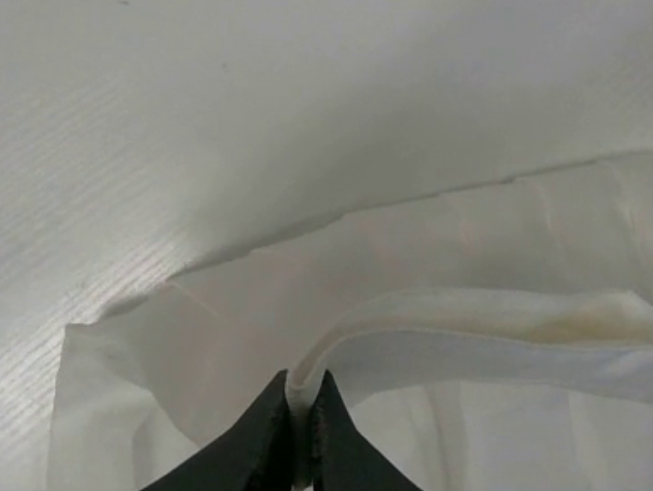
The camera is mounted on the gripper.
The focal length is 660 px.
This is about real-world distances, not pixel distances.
straight-line distance the spot at pixel x=5, y=208 to the spot at pixel x=365, y=406: 18.9 centimeters
depth at the spot at pixel x=208, y=295: 30.6 centimeters
deeper object, the spot at pixel x=5, y=208 vs the spot at pixel x=327, y=416: The spot at pixel x=5, y=208
depth reading for the spot at pixel x=151, y=389: 29.9 centimeters
